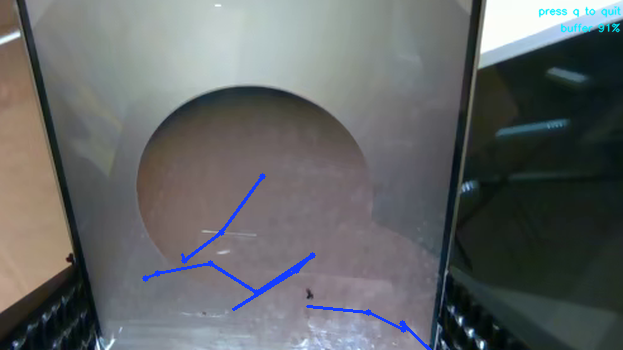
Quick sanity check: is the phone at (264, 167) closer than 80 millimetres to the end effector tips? yes
